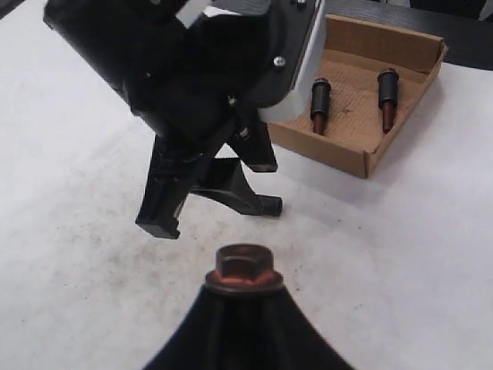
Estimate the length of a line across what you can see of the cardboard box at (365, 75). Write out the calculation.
True span ≈ 15.7 cm
Opposite edges: (319, 162), (392, 27)
Apparent span = √((392 - 319)² + (162 - 27)²) = 153 px
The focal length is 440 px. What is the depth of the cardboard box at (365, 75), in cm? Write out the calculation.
Distance from the camera = focal length · true span / apparent span = 440 · 15.7 / 153 = 45.2 cm
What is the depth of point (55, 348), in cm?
37.9
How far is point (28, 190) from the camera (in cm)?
49.5
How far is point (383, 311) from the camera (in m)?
0.331
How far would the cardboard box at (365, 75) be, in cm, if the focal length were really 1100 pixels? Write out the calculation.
Distance from the camera = focal length · true span / apparent span = 1100 · 15.7 / 153 = 112.9 cm
